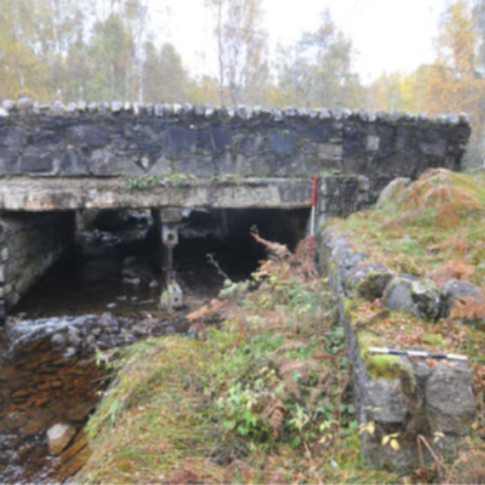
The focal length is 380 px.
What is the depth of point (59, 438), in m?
3.207
